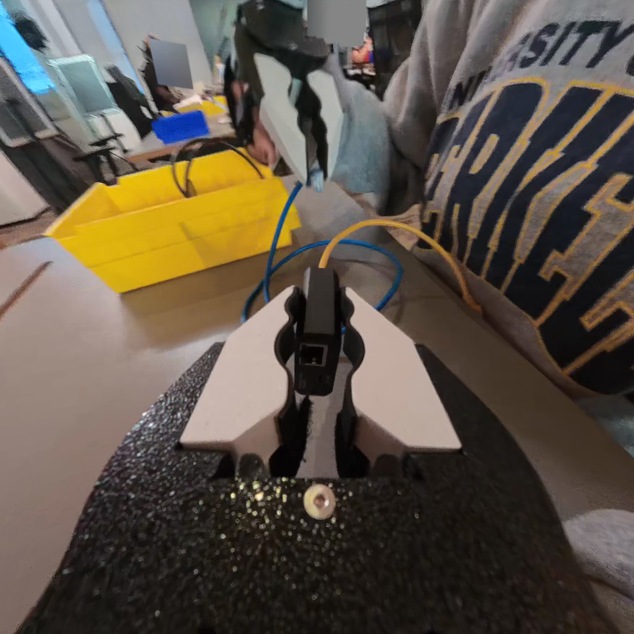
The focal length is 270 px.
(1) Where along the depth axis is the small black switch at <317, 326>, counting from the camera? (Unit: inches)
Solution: 4.6 inches
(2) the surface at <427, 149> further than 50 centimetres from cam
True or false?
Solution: False
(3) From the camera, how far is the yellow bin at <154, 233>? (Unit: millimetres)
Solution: 339 millimetres
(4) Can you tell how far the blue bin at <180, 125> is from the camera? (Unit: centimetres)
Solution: 149.5 centimetres
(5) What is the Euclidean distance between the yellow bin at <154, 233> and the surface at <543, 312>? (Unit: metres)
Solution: 0.415 metres
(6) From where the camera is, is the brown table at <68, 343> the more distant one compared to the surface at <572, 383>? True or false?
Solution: True
